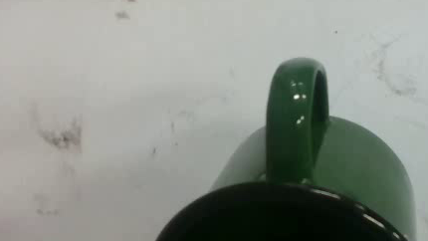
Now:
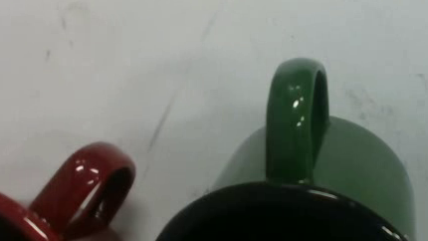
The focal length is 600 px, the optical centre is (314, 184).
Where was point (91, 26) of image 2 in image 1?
[198, 131]
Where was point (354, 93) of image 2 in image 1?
out of view
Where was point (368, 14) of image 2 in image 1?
out of view
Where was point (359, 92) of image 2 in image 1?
out of view
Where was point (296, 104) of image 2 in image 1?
moved
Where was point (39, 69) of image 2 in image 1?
[146, 163]
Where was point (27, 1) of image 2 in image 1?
[146, 103]
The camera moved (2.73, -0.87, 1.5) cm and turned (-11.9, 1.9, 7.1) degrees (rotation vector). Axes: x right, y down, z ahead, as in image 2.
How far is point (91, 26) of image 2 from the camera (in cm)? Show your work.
In image 1: (198, 131)
Lens distortion: small
Without the rotation = (198, 131) rotated by (11.9, -1.9, -7.1) degrees = (158, 18)
Parallax in x = 158 - 91 = 67 px
Pixels from centre = 158 - 314 = -156 px
Depth = (focal length * move right - pixels from centre * move ahead) / parallax = (600 * 2.73 - (-156) * 1.5) / 67 = (1638 - (-234)) / 67 = 1872 / 67 = 27.9 cm
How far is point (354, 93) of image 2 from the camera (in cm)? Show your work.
In image 1: out of view, so can't triangulate
Estimated depth ~ 28.3 cm
